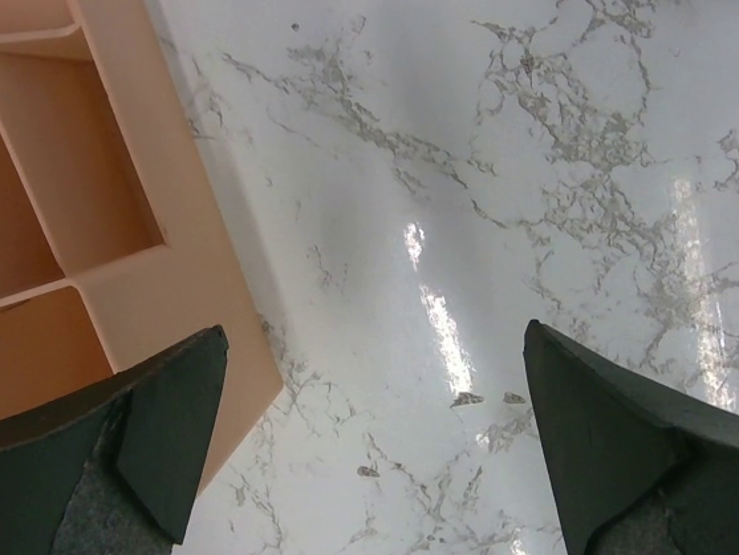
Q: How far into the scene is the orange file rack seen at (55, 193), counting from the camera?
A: 18.5 centimetres
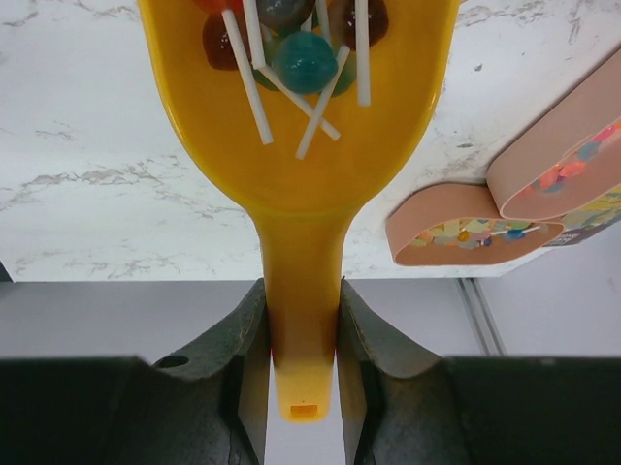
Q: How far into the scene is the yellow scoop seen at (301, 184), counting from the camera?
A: 9.0 centimetres
